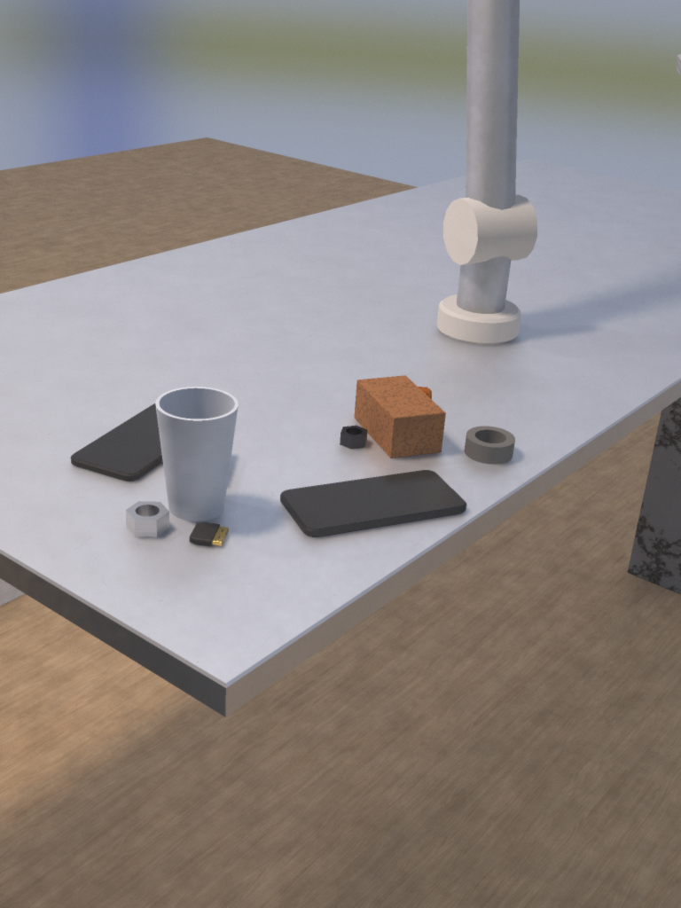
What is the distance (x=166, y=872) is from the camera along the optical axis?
70.83 inches

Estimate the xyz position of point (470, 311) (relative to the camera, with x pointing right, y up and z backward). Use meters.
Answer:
(0.166, 0.182, -1.416)

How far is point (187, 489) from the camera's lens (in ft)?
3.139

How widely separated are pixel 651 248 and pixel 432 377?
0.750 metres

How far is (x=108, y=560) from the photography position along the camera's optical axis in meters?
0.910

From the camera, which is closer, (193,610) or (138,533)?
(193,610)

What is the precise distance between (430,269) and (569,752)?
99.9 cm

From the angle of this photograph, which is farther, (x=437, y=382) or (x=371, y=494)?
(x=437, y=382)

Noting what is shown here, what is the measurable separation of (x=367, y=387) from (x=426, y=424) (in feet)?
0.271

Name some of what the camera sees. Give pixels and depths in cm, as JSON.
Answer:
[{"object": "box", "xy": [399, 416], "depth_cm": 109.1}]

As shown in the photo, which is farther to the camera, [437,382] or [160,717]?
[160,717]

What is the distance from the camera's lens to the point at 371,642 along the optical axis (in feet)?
7.847

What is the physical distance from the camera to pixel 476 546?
277.7cm

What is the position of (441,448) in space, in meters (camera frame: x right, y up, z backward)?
(0.102, 0.006, -1.125)

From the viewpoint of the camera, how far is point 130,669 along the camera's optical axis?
2.257 meters

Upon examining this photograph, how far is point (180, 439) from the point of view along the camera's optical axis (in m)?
0.931

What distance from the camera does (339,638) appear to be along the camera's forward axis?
7.861 feet

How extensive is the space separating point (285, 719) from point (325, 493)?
123.4cm
